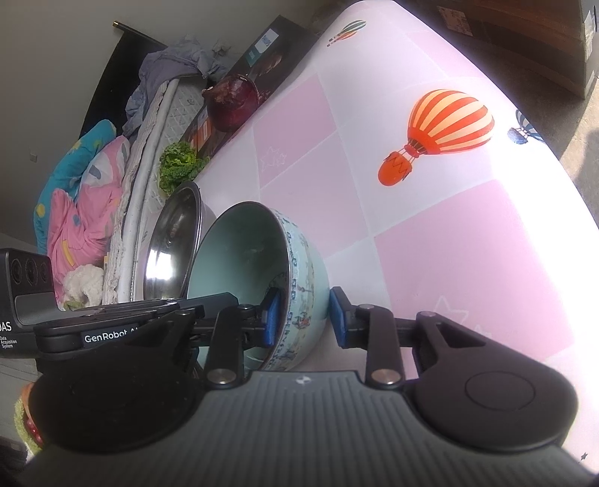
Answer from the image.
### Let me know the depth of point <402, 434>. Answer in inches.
Looks like 1.5 in.

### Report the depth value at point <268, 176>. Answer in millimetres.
The depth is 269 mm.

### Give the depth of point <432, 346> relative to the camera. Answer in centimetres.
Around 6.5 cm.

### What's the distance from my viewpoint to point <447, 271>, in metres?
Roughly 0.130 m.

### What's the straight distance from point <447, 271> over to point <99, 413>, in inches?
My estimate is 5.9 in.

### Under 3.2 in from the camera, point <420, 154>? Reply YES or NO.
NO.

